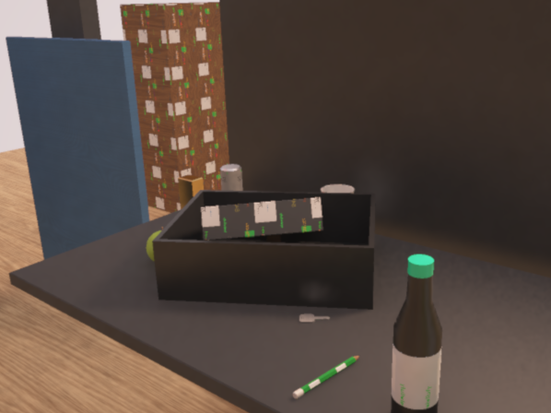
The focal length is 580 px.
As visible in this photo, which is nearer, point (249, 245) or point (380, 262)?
point (249, 245)

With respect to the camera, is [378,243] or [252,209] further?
[378,243]

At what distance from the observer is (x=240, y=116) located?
1.635 metres

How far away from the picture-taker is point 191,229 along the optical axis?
1.265 meters

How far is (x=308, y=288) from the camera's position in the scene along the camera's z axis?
1.053 m

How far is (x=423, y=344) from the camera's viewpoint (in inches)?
27.56

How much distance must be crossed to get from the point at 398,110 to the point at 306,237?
35.6 centimetres

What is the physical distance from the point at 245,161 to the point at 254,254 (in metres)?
0.660

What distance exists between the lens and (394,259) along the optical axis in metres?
1.239

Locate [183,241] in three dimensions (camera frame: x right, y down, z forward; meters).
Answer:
(-0.165, 0.064, 1.064)

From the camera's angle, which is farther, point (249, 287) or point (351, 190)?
point (351, 190)

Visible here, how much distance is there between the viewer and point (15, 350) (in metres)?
2.260

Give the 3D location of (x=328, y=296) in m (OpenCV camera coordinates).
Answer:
(0.095, 0.161, 1.051)

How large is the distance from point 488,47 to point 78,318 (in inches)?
37.23

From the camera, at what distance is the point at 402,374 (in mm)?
725

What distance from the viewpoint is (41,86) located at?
97.44 inches

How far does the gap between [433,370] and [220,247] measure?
465 millimetres
